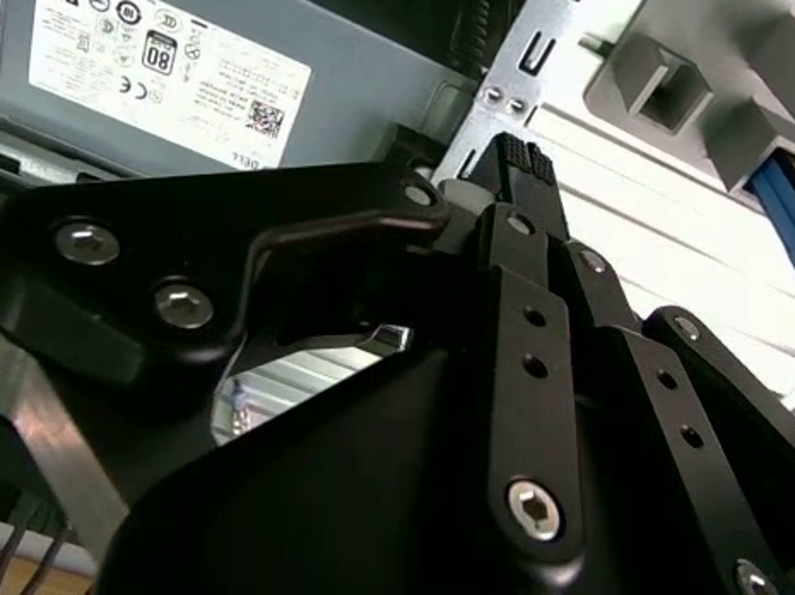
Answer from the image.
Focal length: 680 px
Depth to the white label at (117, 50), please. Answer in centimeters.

19.5 centimeters

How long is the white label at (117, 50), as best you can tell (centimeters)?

7.7 centimeters

